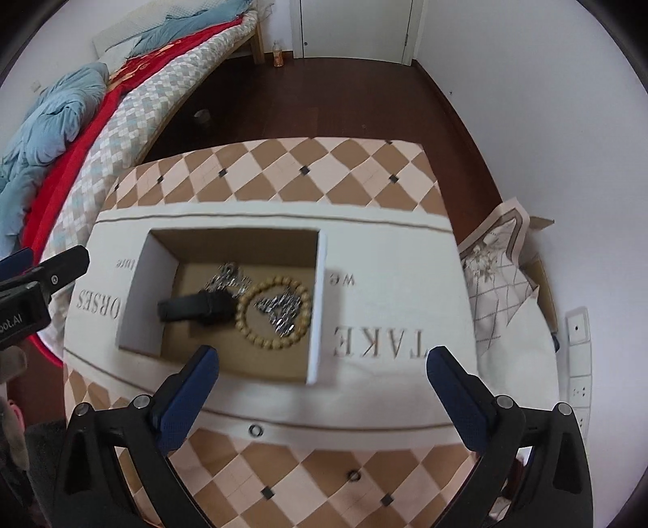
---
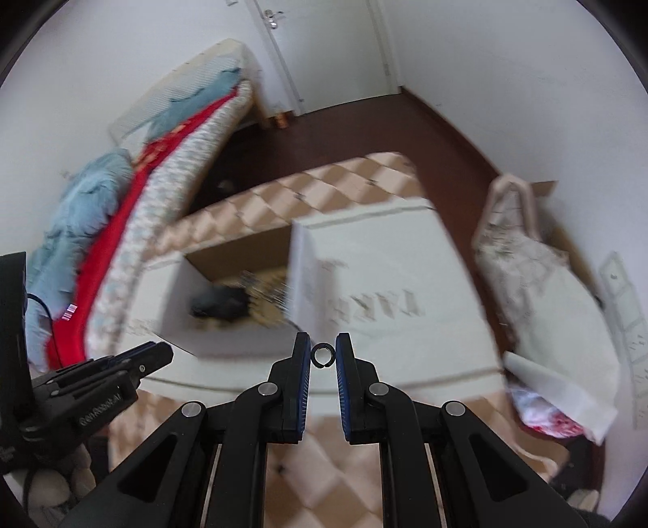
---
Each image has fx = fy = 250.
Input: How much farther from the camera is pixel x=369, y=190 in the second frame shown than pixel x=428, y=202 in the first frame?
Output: 6.6 cm
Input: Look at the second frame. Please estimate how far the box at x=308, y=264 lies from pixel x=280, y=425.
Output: 20.0 cm
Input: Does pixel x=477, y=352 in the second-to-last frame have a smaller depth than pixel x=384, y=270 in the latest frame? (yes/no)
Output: no
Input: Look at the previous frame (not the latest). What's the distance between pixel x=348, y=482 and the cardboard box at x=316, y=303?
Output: 18.3 cm
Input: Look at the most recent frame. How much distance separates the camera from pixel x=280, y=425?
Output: 6.3 cm
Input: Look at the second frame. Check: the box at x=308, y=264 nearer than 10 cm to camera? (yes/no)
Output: no
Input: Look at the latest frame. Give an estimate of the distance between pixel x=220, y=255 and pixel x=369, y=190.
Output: 23.8 cm
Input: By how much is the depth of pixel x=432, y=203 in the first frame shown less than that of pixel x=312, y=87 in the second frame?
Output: 133.4 cm
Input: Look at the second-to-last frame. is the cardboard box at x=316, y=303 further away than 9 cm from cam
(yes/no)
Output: yes
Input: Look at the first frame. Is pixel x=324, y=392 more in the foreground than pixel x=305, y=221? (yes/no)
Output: yes
